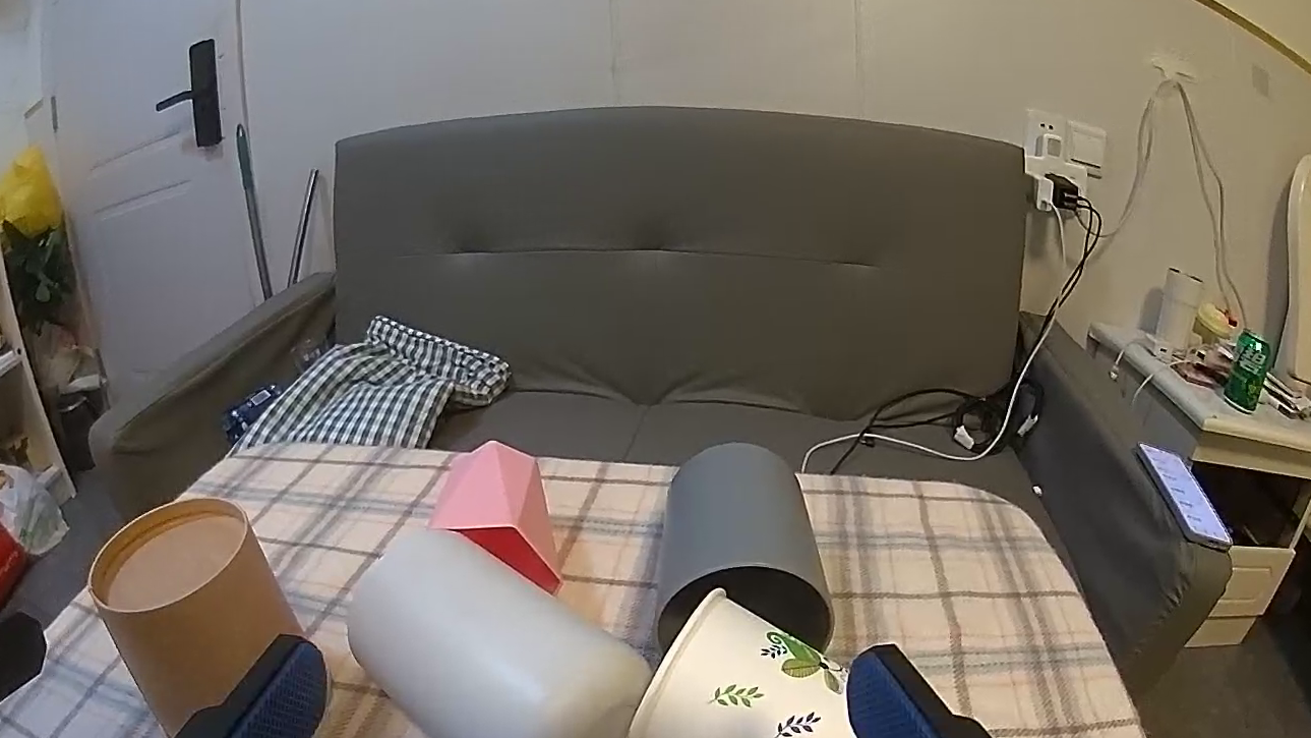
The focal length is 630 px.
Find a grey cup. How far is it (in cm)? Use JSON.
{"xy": [739, 533], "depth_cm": 23.5}
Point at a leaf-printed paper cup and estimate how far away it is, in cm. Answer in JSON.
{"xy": [739, 718], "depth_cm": 17.3}
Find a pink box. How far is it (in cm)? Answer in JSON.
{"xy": [490, 501], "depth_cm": 27.3}
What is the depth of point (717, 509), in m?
0.255
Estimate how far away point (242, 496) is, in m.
0.389
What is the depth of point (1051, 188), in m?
0.700
